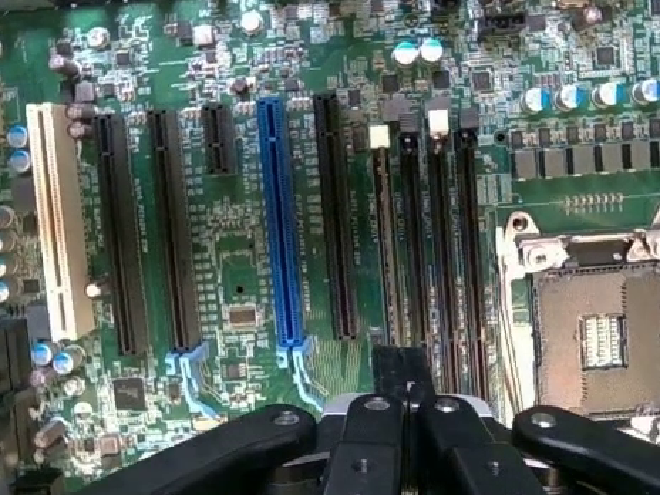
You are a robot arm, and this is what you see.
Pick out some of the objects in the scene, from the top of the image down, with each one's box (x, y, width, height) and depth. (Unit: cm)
- silver capacitor: [570, 6, 33, 25], 19.4 cm
- silver capacitor: [48, 54, 32, 24], 19.9 cm
- black memory slot: [313, 92, 45, 248], 20.1 cm
- blue expansion slot: [256, 97, 50, 251], 20.3 cm
- white pci slot: [26, 104, 69, 236], 19.9 cm
- black expansion slot: [202, 104, 36, 71], 20.0 cm
- black memory slot: [148, 110, 54, 240], 20.1 cm
- black memory slot: [94, 115, 54, 241], 20.5 cm
- black memory slot: [455, 129, 34, 272], 19.5 cm
- black memory slot: [400, 132, 31, 216], 20.9 cm
- black memory slot: [427, 138, 35, 255], 20.2 cm
- black memory slot: [371, 147, 39, 199], 20.6 cm
- silver capacitor: [34, 417, 34, 32], 21.3 cm

